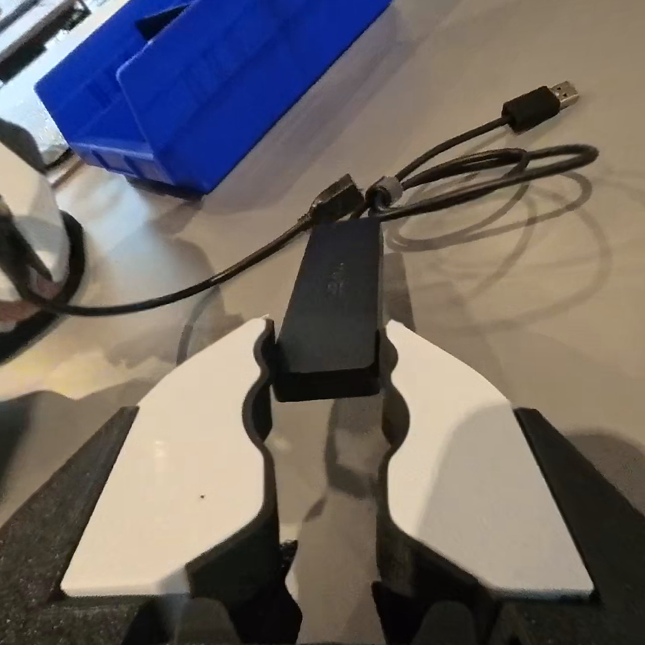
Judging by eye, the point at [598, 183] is 22 centimetres from the camera.
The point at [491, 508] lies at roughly 7 centimetres from the camera.
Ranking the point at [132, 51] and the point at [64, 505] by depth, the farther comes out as the point at [132, 51].
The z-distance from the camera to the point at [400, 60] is 38 centimetres.
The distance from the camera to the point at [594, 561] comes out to 6 centimetres.
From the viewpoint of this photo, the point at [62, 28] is 243 centimetres away.
